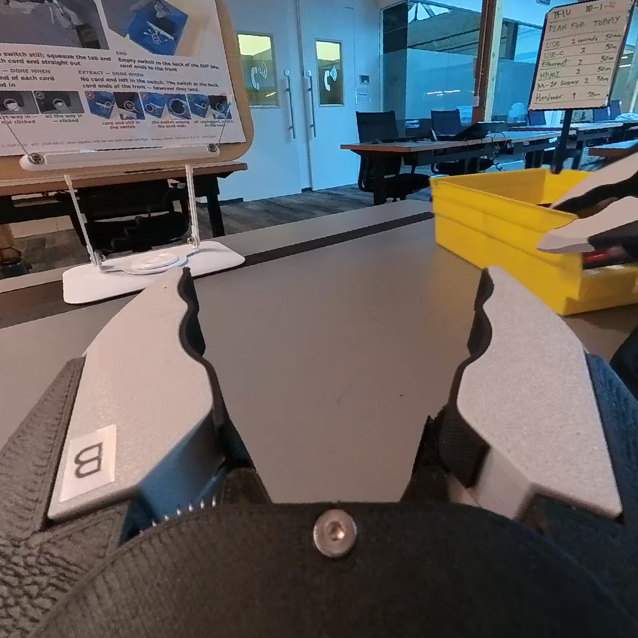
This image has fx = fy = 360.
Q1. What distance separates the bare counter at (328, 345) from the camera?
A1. ~32.4 cm

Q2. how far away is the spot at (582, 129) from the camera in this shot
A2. ~340.7 cm

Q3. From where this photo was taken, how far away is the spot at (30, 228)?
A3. ~380.6 cm

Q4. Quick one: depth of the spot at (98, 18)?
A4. ~39.9 cm

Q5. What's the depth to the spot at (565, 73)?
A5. ~113.0 cm

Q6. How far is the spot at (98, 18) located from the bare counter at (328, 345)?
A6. ~46.1 cm

